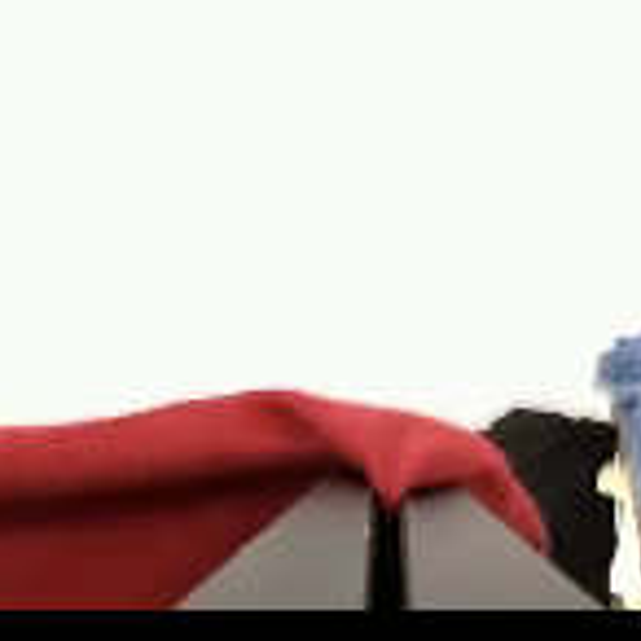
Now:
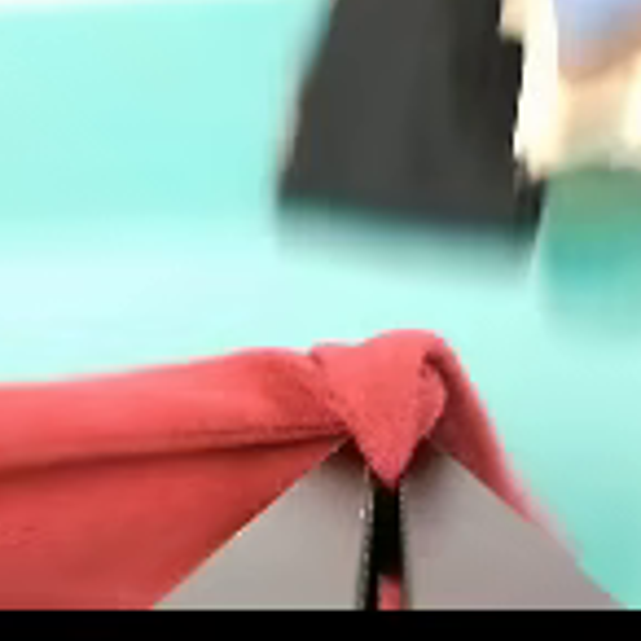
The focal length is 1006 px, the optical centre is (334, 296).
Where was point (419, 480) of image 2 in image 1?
on the gripper
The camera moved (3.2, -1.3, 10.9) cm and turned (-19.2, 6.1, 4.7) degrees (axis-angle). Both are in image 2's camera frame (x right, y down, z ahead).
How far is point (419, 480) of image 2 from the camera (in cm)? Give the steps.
Match in image 1: it moves with the camera, so can't triangulate
Estimated depth ≈ 14.4 cm
